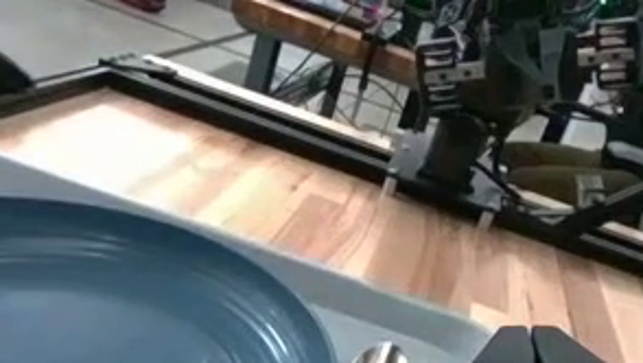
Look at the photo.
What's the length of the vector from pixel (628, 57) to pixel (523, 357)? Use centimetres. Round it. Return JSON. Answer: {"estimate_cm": 54}
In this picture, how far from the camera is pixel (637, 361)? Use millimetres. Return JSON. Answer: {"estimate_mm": 527}
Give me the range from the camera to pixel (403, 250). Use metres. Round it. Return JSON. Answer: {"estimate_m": 0.62}
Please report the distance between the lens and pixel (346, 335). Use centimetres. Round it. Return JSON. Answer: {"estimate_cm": 46}
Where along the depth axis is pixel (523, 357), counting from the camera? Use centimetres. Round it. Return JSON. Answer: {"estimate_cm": 9}
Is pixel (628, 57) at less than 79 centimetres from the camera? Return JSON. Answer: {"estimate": true}
